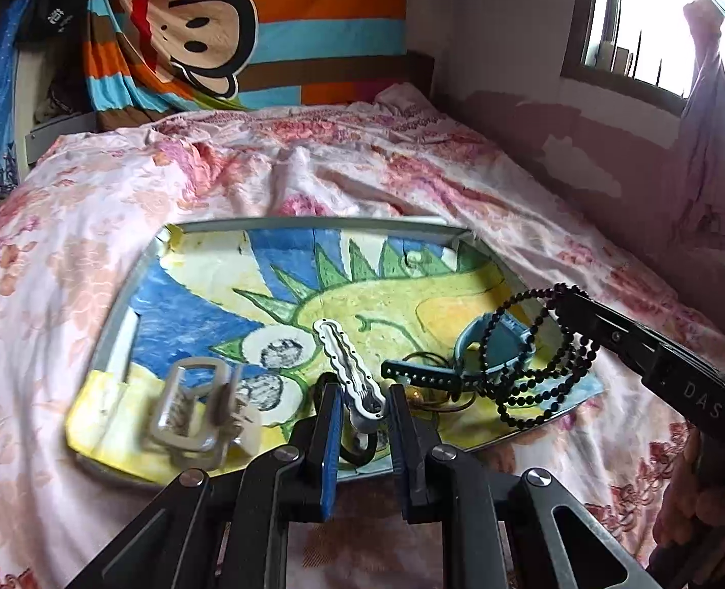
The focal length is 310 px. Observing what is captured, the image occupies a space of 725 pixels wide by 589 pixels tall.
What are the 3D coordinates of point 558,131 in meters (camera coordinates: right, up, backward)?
(0.697, 0.602, -0.853)

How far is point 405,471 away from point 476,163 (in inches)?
40.60

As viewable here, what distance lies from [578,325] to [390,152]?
0.753 meters

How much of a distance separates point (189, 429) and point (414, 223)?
0.981 feet

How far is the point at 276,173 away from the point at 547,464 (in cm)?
57.4

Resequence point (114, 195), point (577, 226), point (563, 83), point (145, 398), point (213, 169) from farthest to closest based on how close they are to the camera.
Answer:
point (563, 83) → point (577, 226) → point (213, 169) → point (114, 195) → point (145, 398)

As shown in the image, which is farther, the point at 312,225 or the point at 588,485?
the point at 312,225

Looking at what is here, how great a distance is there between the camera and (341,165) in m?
0.591

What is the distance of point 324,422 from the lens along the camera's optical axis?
9.1 centimetres

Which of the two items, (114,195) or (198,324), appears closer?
(198,324)

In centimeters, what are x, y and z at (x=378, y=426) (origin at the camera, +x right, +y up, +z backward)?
(0.6, -5.2, -11.5)

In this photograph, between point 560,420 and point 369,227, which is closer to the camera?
point 560,420

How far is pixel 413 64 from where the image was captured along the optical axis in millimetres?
1323

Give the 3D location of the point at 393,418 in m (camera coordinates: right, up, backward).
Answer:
(0.010, -0.041, -0.099)

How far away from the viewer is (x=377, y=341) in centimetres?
23.7

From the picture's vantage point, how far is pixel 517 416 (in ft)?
0.568

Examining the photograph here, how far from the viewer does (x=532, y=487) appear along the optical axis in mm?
59

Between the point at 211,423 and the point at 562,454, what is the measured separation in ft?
0.789

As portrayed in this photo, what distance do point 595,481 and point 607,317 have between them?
14.7 cm

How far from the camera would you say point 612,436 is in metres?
0.190

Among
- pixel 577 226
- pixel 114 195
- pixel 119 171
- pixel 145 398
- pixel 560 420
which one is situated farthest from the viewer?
pixel 577 226

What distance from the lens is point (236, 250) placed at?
0.300 meters

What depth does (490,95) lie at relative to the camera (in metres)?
1.136
